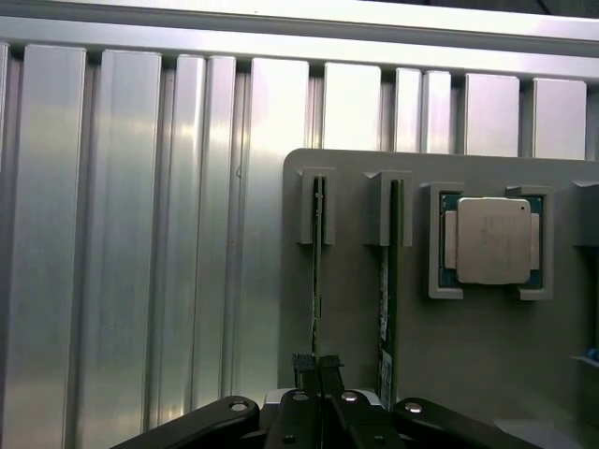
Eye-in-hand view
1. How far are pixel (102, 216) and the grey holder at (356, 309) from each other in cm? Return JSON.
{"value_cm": 14.0}
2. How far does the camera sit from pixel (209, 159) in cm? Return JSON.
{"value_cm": 19.5}
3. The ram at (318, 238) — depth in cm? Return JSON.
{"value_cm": 17.2}
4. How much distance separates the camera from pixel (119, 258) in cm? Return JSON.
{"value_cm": 19.0}
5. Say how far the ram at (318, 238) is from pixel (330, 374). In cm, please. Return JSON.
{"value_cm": 6.3}
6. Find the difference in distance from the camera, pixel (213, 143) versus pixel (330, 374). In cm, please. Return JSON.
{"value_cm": 6.6}
